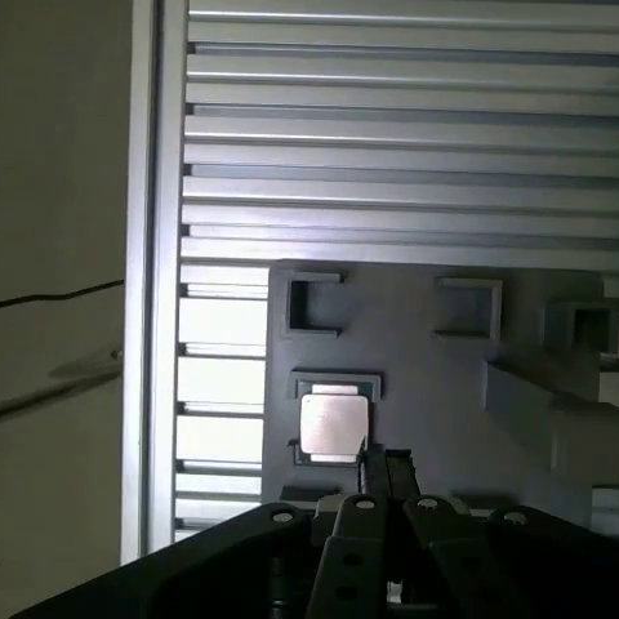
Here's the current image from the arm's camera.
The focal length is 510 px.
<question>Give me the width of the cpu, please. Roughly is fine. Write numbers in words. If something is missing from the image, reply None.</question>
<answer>four centimetres</answer>
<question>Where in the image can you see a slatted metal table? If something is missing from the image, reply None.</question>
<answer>422,155</answer>
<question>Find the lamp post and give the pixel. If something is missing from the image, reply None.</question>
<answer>None</answer>
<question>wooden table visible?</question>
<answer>no</answer>
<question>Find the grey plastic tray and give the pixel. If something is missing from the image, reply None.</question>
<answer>433,363</answer>
